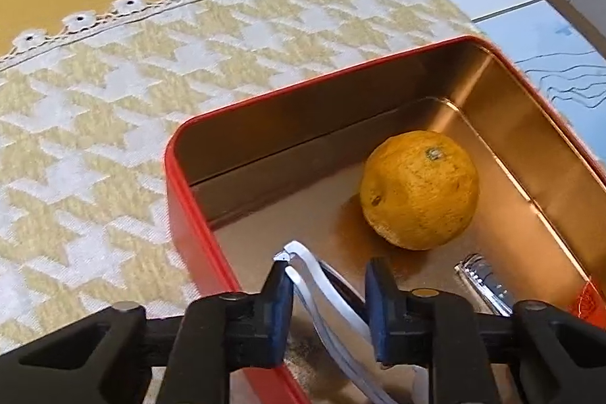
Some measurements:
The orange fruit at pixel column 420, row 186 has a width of 2.0 inches.
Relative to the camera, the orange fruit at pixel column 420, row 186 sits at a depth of 7.8 inches.
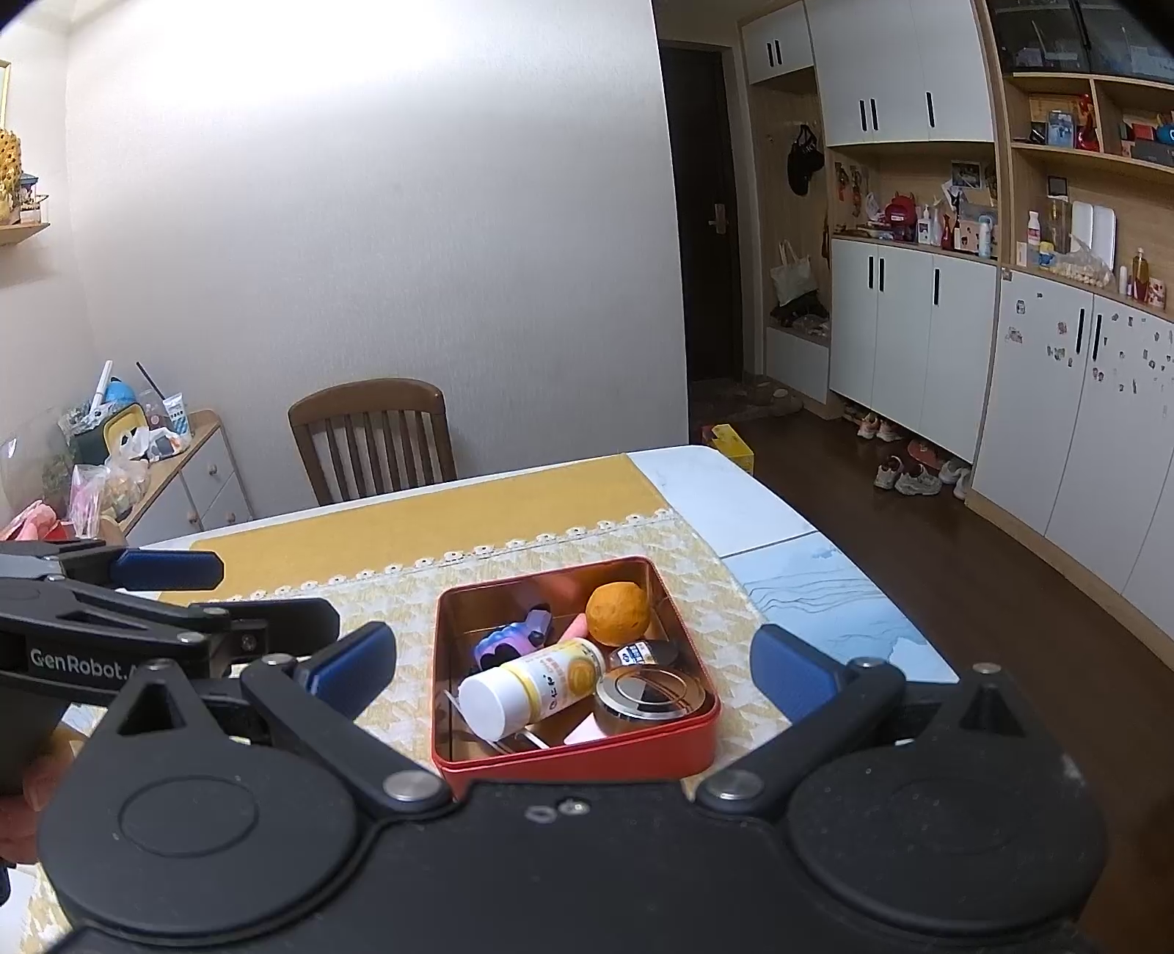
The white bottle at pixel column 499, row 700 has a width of 1.7 inches.
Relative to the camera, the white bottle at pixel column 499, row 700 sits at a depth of 12.4 inches.
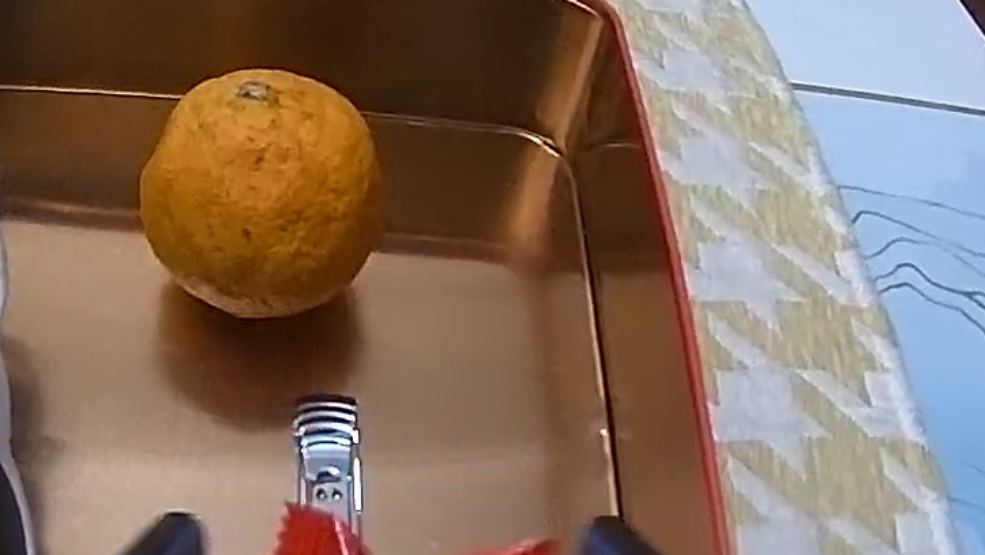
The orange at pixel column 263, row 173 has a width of 2.0 inches.
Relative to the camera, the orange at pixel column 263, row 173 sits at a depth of 7.8 inches.
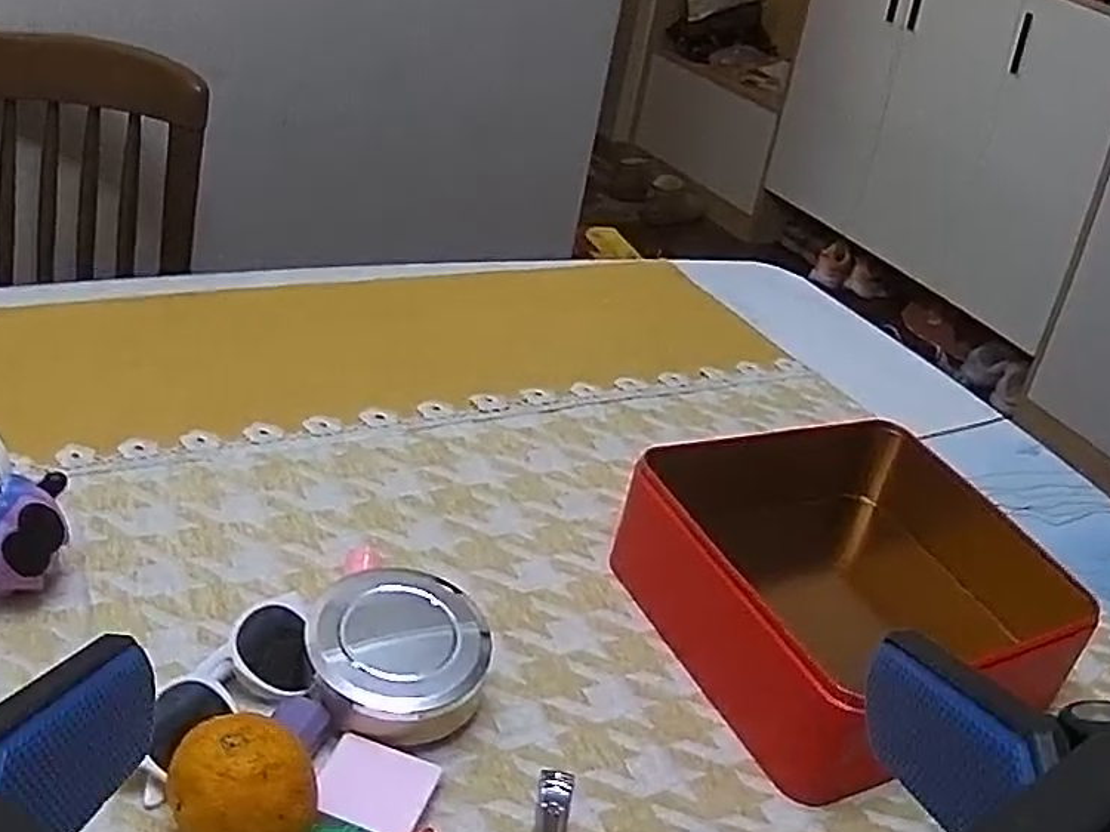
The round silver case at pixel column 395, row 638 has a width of 2.9 inches.
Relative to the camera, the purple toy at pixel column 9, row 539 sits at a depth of 17.0 inches.
